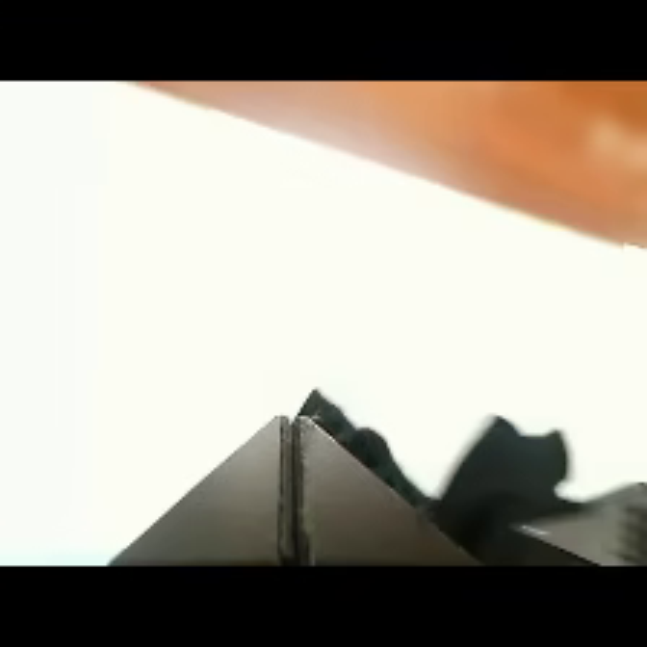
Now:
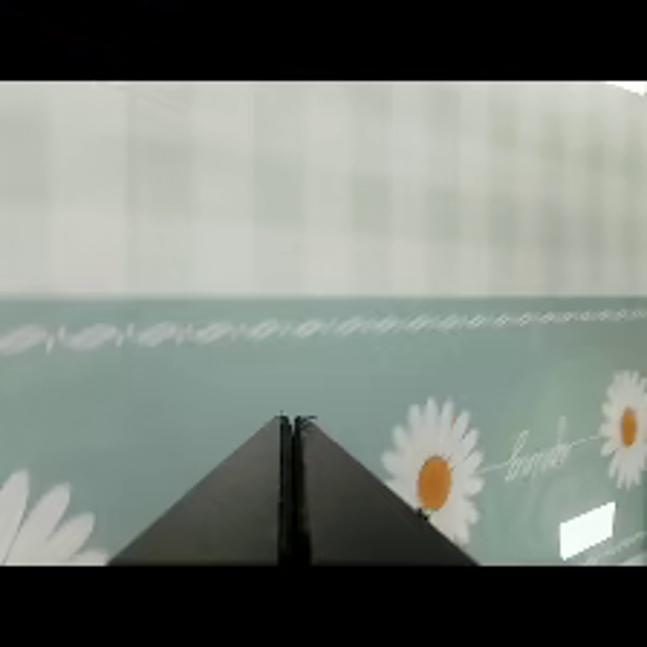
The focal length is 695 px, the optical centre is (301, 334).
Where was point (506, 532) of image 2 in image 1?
out of view
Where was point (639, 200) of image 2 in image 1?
out of view
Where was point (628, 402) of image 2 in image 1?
out of view
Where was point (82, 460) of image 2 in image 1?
out of view
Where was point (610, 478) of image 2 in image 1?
out of view
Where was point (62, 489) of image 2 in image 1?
out of view
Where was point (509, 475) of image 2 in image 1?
out of view
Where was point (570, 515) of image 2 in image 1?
out of view
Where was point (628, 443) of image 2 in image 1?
out of view
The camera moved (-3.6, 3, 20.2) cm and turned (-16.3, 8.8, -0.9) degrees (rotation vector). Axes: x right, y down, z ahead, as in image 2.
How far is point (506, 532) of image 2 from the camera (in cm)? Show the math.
Same point in image 1: out of view, so can't triangulate
Estimated depth ≈ 54.1 cm
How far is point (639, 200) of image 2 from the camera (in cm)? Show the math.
Same point in image 1: out of view, so can't triangulate
Estimated depth ≈ 69.9 cm
